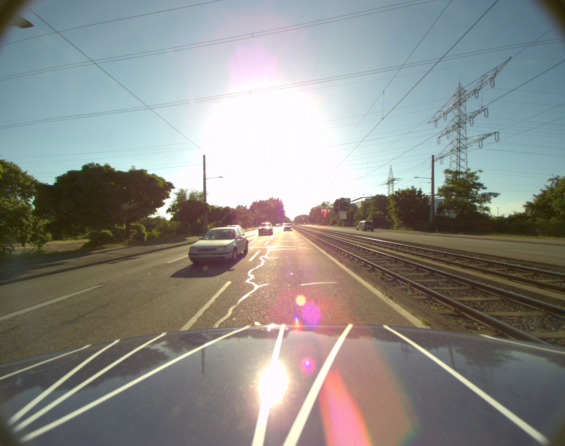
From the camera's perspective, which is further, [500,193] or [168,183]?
[500,193]

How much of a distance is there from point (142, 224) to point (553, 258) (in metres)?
52.4

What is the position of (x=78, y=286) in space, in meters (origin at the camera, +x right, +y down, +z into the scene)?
(-6.04, 1.79, 5.85)

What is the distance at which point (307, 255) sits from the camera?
32.1 feet

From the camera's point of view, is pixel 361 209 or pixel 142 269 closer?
pixel 142 269

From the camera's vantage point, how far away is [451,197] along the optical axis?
27070mm

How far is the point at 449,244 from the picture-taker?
1435cm

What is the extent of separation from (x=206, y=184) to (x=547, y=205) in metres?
36.2

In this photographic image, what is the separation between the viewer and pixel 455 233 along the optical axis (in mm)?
24438

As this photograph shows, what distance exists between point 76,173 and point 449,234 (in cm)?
3487

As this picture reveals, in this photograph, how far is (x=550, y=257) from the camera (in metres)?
9.10

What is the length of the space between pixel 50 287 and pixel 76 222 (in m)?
9.22

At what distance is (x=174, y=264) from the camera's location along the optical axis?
28.5 ft

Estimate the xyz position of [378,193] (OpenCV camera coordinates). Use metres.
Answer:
(31.30, -10.32, 65.46)

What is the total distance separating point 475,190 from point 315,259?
109ft

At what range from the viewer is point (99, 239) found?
31976 millimetres

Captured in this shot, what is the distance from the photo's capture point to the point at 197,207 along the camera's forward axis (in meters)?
23.2

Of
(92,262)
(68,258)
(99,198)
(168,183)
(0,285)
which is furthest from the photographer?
(168,183)

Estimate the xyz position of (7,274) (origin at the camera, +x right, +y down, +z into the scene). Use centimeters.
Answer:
(-949, 170, 681)

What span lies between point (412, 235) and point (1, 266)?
31.7 m

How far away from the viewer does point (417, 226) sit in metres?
32.7

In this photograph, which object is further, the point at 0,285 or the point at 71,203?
the point at 71,203

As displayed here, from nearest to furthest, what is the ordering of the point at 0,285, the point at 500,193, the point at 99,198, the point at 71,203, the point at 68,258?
the point at 0,285
the point at 68,258
the point at 71,203
the point at 99,198
the point at 500,193
